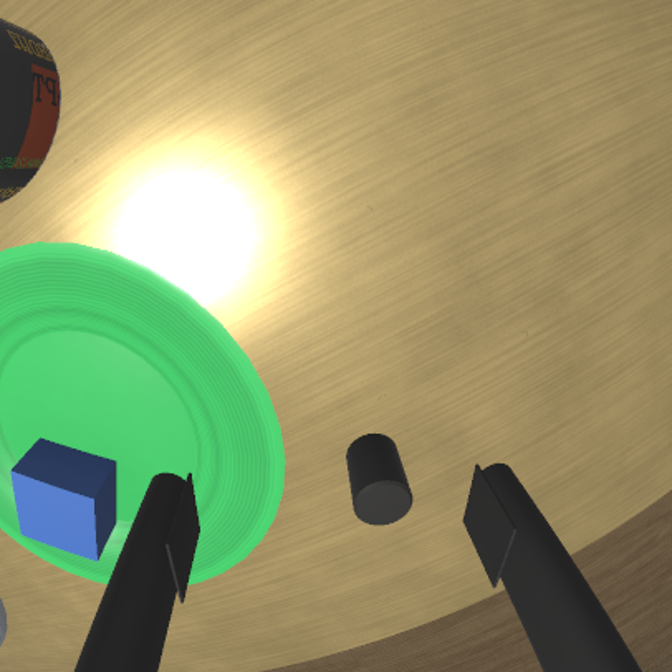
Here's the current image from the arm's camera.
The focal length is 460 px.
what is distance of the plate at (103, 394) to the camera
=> 16.5 cm
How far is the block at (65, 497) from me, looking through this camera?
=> 14.8 cm
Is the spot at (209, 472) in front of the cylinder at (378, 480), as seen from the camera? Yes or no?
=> no
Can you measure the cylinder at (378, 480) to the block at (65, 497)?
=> 11.9 cm
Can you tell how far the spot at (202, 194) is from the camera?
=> 14.7 cm
